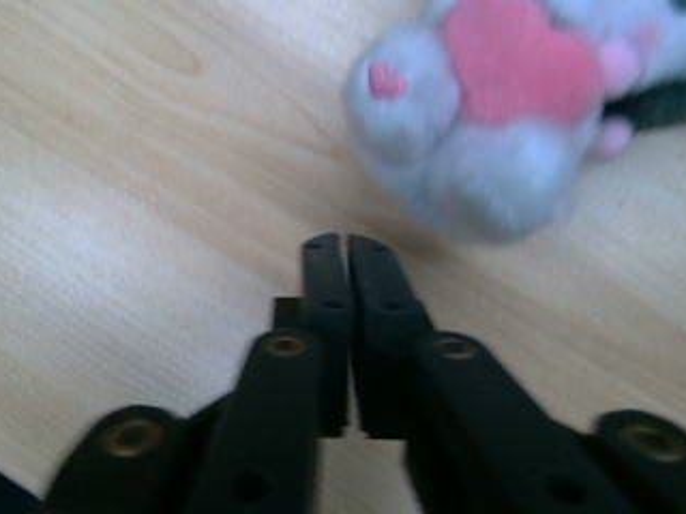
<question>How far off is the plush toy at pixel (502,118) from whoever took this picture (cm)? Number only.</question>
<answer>8.5</answer>
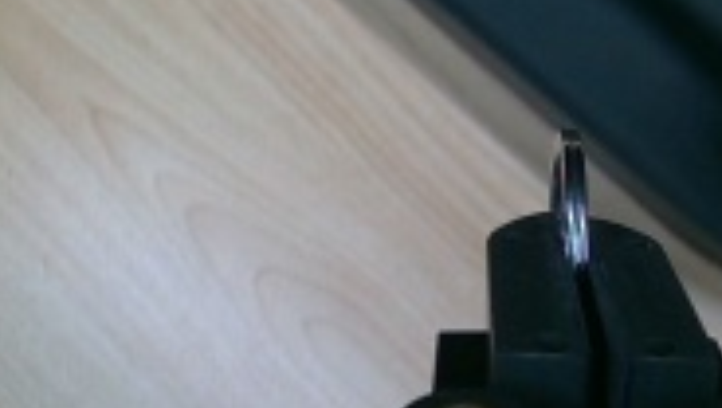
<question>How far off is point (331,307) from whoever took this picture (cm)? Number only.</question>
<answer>25.6</answer>
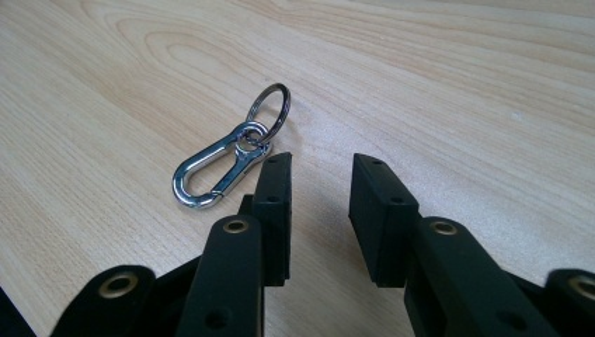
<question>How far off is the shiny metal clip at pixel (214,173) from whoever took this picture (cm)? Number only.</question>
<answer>13.6</answer>
